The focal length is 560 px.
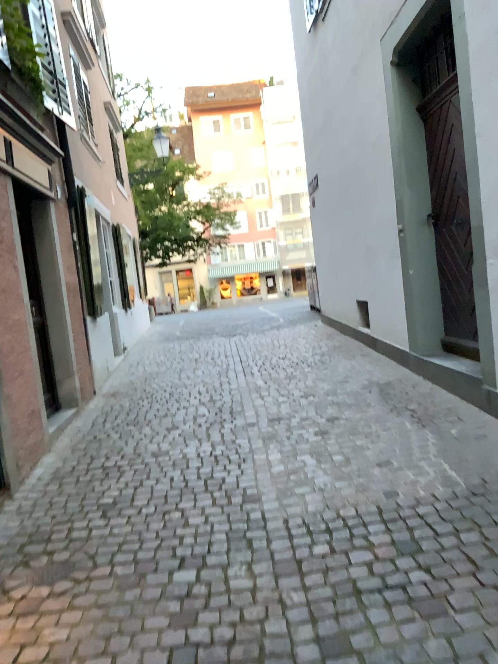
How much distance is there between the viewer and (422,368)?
494 centimetres

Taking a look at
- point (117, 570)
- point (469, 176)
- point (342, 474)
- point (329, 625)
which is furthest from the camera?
point (469, 176)

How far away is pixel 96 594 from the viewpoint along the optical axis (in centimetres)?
227

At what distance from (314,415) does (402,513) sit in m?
1.80

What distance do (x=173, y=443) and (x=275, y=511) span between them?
1.45 metres

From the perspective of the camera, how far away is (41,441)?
4004 mm

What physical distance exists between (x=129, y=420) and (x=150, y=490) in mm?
1697

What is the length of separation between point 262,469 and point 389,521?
1.03 metres

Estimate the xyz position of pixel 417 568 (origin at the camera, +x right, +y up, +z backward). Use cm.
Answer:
(67, -97, -221)

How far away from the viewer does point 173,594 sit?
7.31 feet

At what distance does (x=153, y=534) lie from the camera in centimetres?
274

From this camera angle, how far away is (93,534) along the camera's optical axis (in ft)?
9.15

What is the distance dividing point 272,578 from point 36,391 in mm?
2492

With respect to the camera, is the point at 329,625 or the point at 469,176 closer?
the point at 329,625

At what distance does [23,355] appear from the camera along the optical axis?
3.84 metres

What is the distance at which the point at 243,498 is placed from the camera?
121 inches

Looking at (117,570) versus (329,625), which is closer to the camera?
(329,625)

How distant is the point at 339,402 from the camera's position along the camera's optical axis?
15.2 ft

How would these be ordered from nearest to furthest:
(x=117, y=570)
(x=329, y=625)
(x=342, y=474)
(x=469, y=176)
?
(x=329, y=625), (x=117, y=570), (x=342, y=474), (x=469, y=176)

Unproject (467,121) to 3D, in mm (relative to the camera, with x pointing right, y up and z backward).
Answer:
(1412, 1308, -3586)

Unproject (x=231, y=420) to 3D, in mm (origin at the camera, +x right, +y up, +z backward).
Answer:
(-142, -799, -4656)

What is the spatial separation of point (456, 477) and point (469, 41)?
263cm
